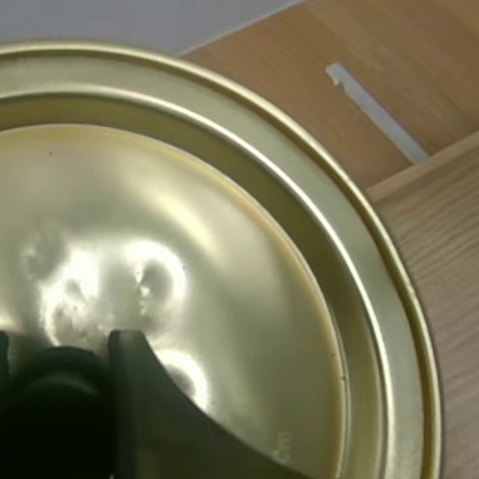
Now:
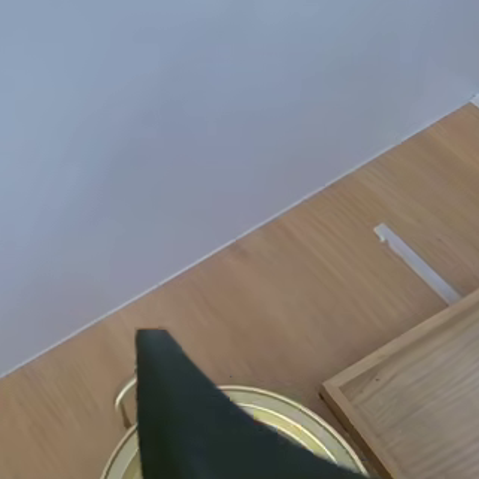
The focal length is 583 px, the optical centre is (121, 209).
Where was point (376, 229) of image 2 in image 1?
[329, 69]
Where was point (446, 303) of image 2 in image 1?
[410, 161]
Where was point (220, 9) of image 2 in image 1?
out of view
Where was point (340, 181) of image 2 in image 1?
[288, 10]
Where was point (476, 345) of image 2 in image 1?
[450, 211]
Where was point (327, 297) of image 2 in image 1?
hidden
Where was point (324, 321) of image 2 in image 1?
hidden
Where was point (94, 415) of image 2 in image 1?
out of view
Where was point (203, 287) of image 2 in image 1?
hidden
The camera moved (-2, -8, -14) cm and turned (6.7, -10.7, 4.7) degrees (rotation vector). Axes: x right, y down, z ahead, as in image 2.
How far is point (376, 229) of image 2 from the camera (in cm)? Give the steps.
In image 1: (329, 69)
Lens distortion: small
Corrected for the turn = (329, 69) rotated by (-6.7, 10.7, -4.7) degrees = (445, 108)
Disparity in y = 108 - 229 = -121 px
Pixels from centre = 108 - 209 = -101 px
Depth = (focal length · move down - pixels from centre · move ahead) / disparity = (583 · (-8) - (-101) · (-14)) / (-121) = (-4664 - 1414) / (-121) = -6078 / (-121) = 50.2 cm
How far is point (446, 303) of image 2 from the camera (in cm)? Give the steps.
In image 1: (410, 161)
Lens distortion: too large to triangulate
Depth by eye ≈ 44.9 cm
